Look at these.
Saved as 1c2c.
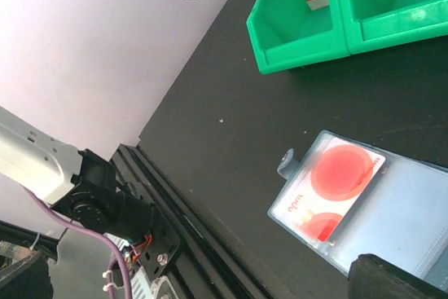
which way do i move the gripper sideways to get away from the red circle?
left
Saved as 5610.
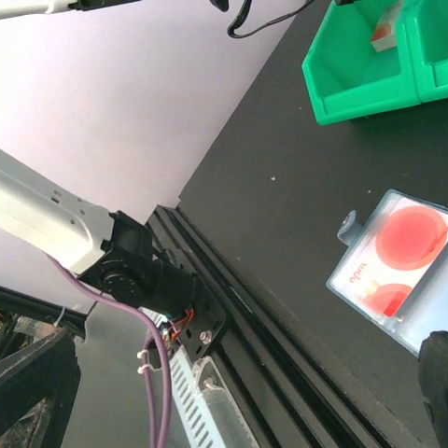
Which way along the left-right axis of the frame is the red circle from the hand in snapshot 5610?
right
